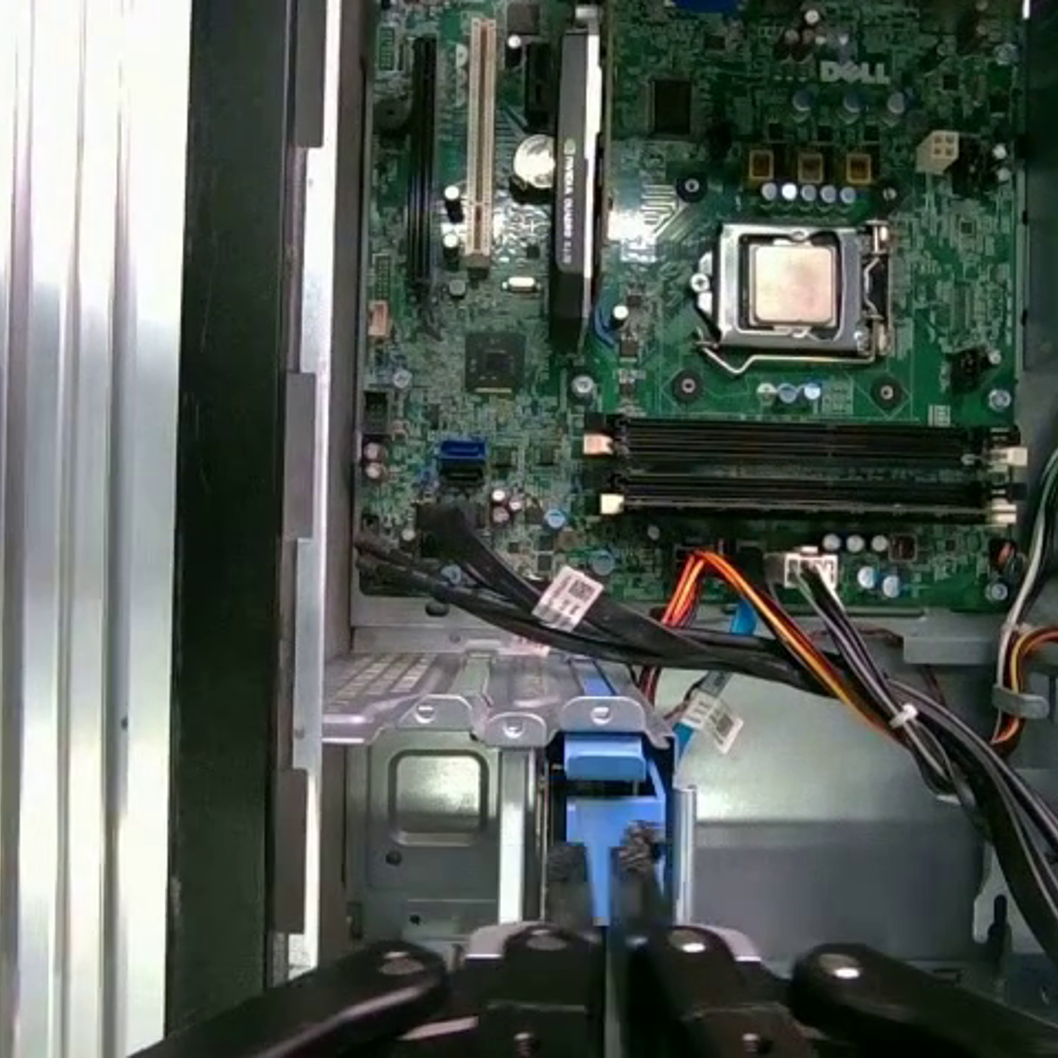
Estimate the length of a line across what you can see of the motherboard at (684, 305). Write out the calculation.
True size ~ 24.4 cm
Edge pixels: (366, 305), (1019, 305)
Size in the image = 1019 - 366 = 653 px
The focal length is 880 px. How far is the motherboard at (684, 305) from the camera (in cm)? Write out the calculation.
Depth = focal length * true size / size in the image = 880 * 24.4 / 653 = 32.9 cm
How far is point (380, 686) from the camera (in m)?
0.231
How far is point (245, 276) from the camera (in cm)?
16.1
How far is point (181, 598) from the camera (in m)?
0.160
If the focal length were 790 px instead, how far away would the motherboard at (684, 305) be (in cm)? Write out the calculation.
Depth = focal length * true size / size in the image = 790 * 24.4 / 653 = 29.5 cm
